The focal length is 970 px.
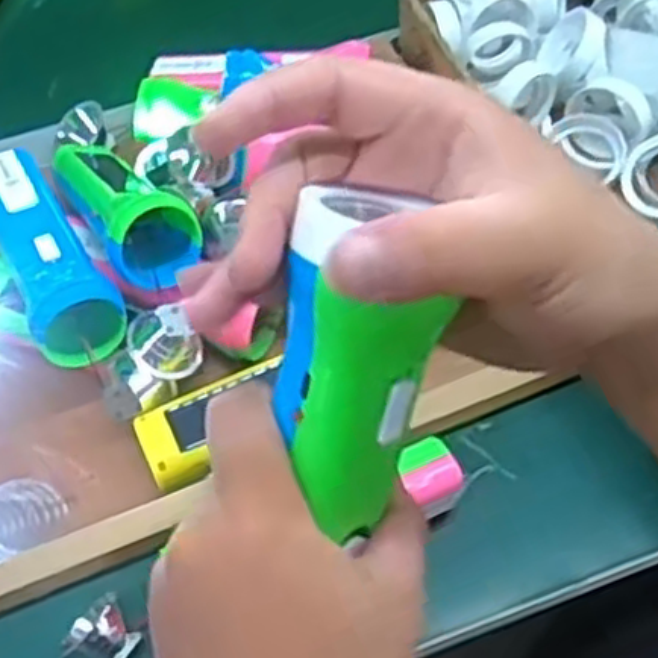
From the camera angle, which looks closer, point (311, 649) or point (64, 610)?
point (311, 649)

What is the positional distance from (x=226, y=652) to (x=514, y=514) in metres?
0.302

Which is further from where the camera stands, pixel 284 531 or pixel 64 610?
pixel 64 610

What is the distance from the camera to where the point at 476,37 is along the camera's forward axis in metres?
0.666

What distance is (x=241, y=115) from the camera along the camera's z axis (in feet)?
0.866

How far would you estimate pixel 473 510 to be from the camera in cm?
54.5

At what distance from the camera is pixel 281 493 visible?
0.911 ft

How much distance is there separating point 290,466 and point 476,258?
8.5 cm

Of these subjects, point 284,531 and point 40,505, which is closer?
point 284,531

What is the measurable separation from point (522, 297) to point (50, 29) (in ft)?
2.310

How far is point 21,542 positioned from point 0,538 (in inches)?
0.45

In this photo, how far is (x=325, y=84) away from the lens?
270mm

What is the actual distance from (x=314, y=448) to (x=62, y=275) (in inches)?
11.18

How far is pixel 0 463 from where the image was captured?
0.529 meters

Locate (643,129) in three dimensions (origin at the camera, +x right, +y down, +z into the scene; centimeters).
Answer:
(19.8, -12.6, 63.4)

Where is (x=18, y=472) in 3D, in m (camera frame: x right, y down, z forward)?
(-0.173, 0.080, 0.529)

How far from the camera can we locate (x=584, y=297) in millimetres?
266

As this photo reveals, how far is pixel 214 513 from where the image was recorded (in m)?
0.277

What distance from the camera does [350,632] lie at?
0.274m

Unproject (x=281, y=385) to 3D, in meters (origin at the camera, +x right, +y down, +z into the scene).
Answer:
(-0.015, 0.017, 0.290)

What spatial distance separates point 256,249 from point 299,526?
8.0 centimetres
